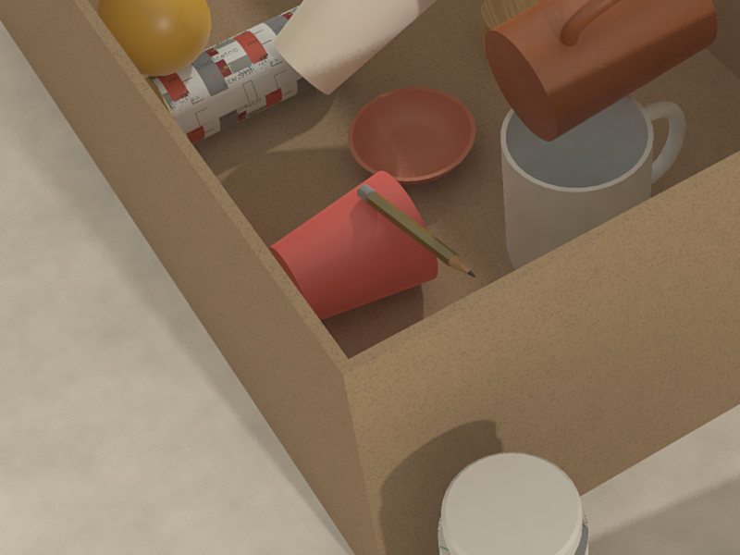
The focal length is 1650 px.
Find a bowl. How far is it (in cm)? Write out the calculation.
Location: (412, 134)
Endpoints: (348, 135), (474, 135)
Size in the image = 474 − 348 = 126 px
Real size ≈ 8.3 cm
Depth = focal length × real size / size in the image = 1650 × 8.3 / 126 = 108.7 cm
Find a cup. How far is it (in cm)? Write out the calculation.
Location: (355, 252)
Endpoints: (328, 207), (388, 295)
Size in the image = √((388 − 328)² + (295 − 207)²) = 107 px
Real size ≈ 6.3 cm
Depth = focal length × real size / size in the image = 1650 × 6.3 / 107 = 97.1 cm
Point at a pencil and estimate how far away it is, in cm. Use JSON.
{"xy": [413, 228], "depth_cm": 93.7}
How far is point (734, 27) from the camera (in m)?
1.077
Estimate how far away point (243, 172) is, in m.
1.096
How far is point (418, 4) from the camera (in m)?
1.043
